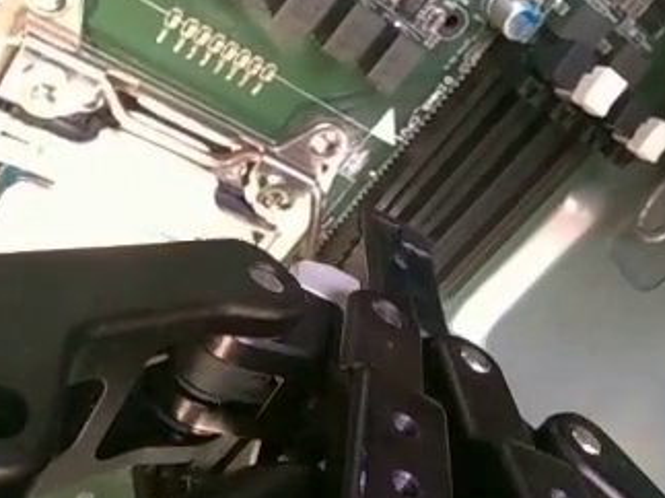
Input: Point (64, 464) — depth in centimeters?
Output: 9.0
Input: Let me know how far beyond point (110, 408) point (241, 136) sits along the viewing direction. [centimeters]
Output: 5.8
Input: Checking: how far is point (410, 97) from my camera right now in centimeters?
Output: 15.9
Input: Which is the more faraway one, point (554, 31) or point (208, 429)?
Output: point (554, 31)
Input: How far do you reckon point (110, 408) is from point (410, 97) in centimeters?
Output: 9.1
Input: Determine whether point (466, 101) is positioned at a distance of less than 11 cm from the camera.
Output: No.
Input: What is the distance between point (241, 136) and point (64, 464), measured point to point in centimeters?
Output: 7.6
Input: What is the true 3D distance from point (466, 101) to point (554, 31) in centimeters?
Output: 2.1
